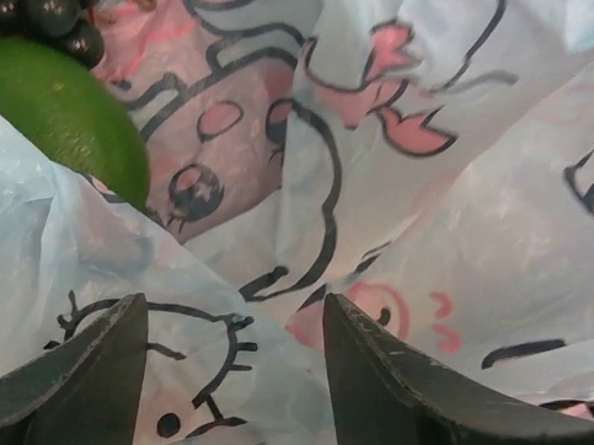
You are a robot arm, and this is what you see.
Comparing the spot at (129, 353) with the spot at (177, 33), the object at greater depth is the spot at (177, 33).
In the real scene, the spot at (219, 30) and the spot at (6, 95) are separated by 9.1 centimeters, point to point.
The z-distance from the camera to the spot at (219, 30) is 21.5 centimeters.
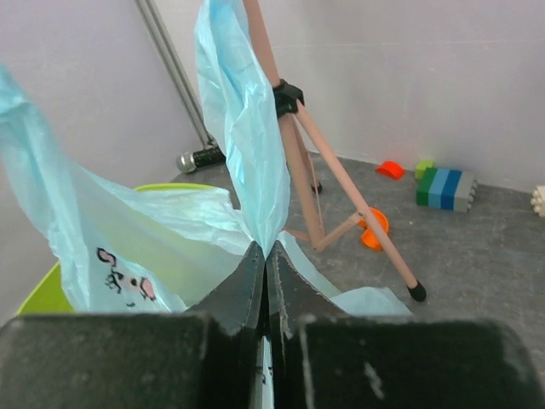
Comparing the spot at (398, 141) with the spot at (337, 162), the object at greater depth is the spot at (398, 141).
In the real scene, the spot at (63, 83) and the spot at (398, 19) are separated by 63.4 centimeters, point to point.
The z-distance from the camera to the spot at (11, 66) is 65.6 centimeters.
